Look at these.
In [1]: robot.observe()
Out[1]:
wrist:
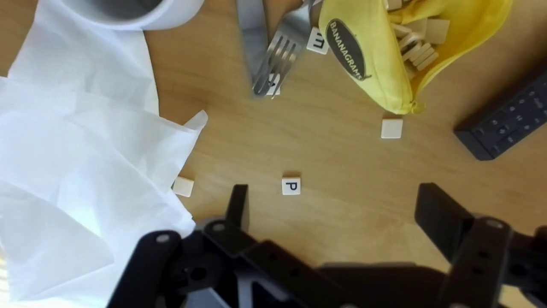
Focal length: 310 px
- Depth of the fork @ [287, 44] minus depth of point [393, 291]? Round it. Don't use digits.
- eighteen centimetres
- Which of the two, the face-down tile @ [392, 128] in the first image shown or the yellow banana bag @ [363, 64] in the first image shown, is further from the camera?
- the face-down tile
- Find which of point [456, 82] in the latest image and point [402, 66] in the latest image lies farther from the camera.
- point [456, 82] in the latest image
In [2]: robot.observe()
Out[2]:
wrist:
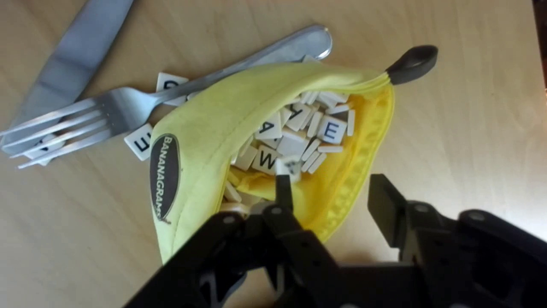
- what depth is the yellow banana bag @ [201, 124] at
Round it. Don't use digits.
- eighteen centimetres
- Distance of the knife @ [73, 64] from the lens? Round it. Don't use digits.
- eighteen centimetres
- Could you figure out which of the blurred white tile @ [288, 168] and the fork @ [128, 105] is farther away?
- the blurred white tile
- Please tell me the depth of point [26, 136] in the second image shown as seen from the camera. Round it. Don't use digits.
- eighteen centimetres
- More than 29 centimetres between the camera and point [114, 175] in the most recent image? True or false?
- false
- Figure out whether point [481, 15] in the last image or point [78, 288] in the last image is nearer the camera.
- point [78, 288] in the last image
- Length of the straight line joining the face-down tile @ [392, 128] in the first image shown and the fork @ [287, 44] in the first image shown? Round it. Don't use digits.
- twelve centimetres
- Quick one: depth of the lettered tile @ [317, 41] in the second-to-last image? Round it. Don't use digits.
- twenty-seven centimetres
